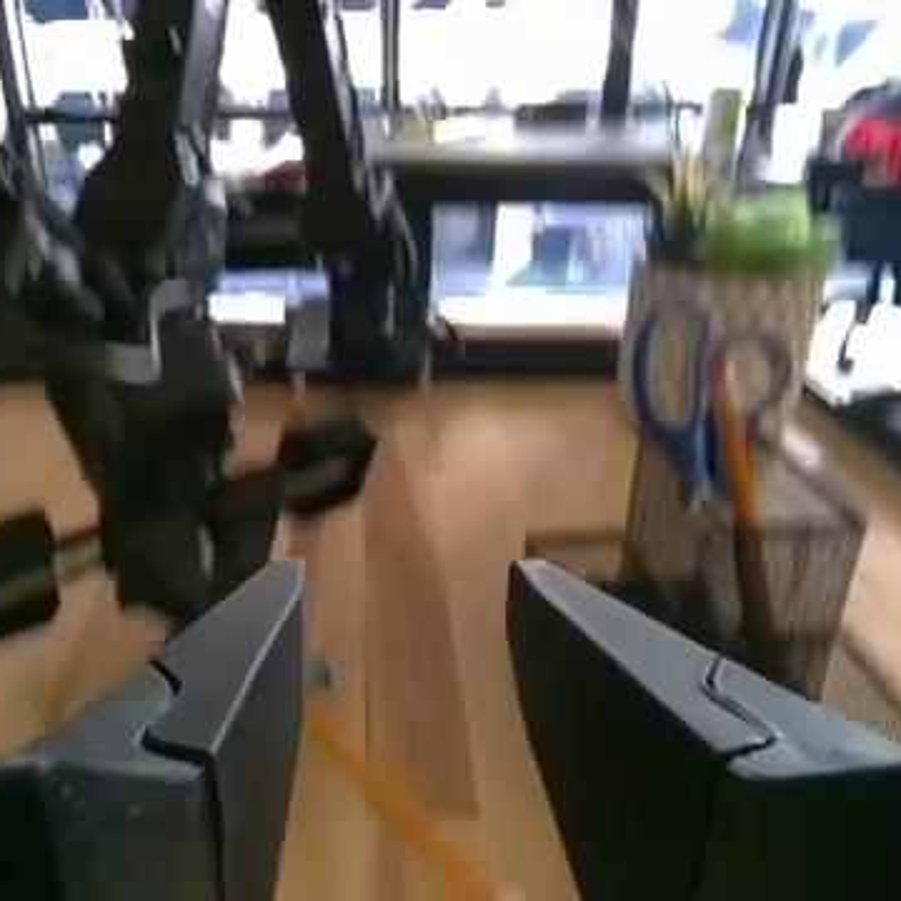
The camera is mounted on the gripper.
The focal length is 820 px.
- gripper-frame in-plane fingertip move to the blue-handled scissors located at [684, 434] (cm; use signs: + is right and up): +13.8, -6.1
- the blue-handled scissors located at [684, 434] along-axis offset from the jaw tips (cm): 23.7
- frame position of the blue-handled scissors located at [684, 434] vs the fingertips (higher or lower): higher
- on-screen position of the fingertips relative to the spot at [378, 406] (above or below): below
